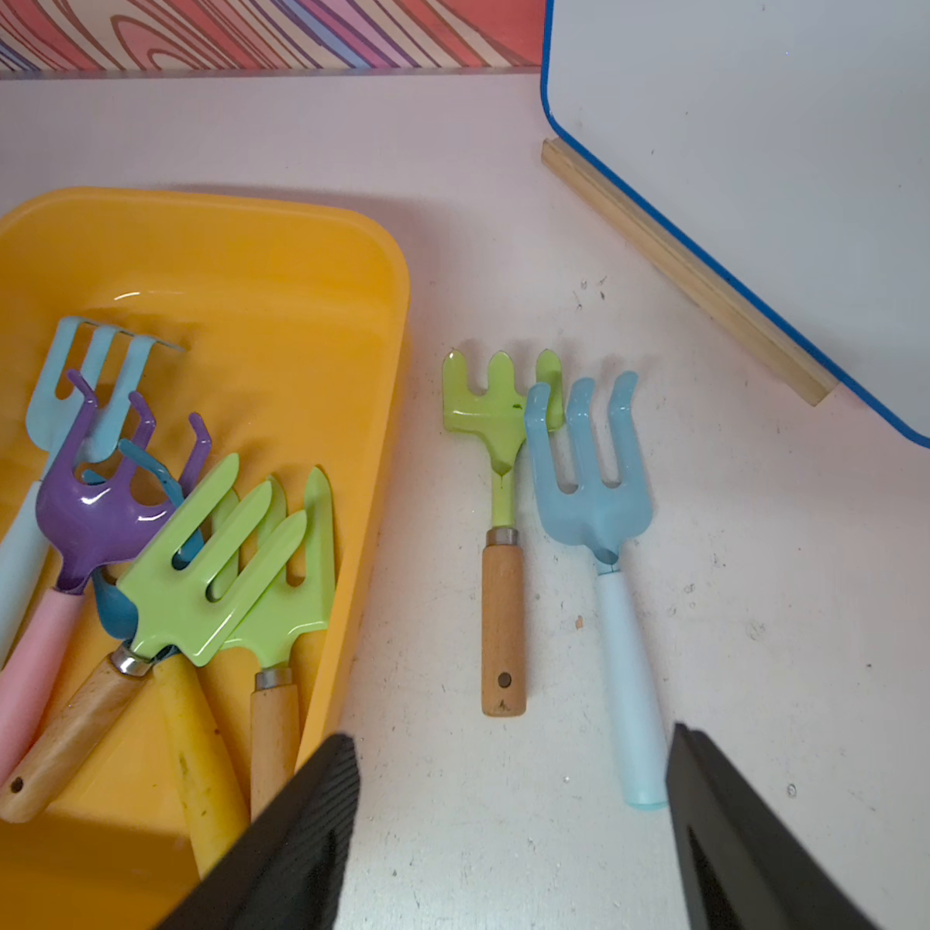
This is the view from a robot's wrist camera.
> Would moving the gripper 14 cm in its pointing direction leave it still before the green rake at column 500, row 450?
yes
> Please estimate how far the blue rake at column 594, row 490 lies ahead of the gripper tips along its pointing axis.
About 196 mm, forward only.
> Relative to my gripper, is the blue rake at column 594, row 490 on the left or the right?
Right!
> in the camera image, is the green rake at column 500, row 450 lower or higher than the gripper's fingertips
In the camera image, the green rake at column 500, row 450 appears higher than the gripper's fingertips.
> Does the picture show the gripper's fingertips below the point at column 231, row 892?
No.
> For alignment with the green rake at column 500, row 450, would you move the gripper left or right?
Left, I think.
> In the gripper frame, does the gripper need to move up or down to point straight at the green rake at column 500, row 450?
Move down.
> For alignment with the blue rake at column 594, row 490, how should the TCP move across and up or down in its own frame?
Move 39 mm to the right and 57 mm down.
